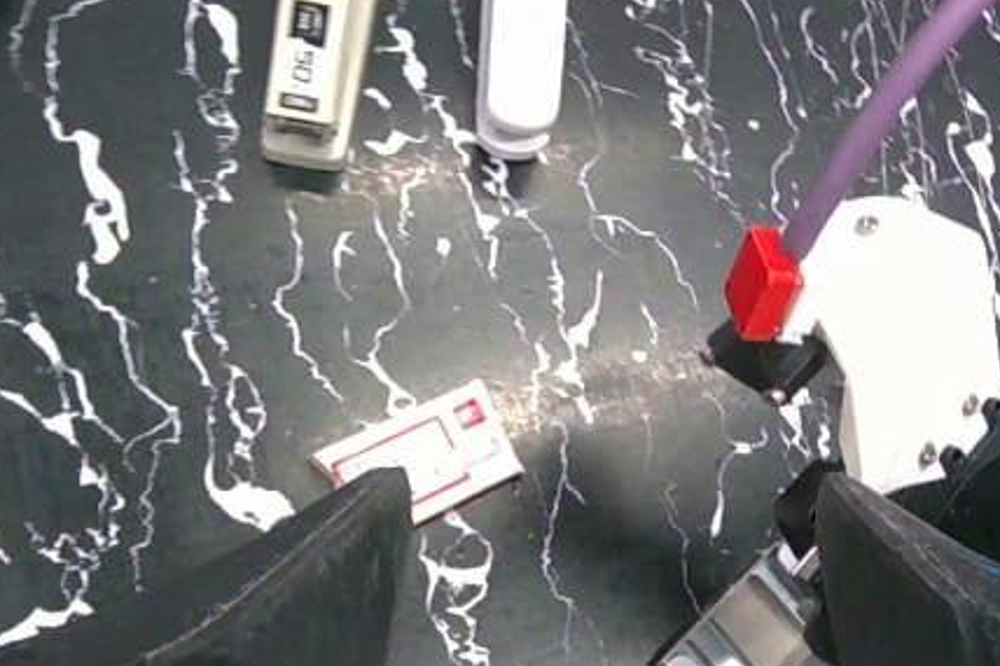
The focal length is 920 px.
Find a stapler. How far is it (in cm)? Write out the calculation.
Position in the image: (524, 15)
Endpoints: (483, 11), (567, 16)
Apparent size = √((567 - 483)² + (16 - 11)²) = 84 px
Real size ≈ 3.3 cm
Depth = focal length · real size / apparent size = 920 · 3.3 / 84 = 36.1 cm
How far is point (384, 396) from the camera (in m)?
0.348
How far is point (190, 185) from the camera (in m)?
0.345
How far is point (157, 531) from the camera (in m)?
0.317
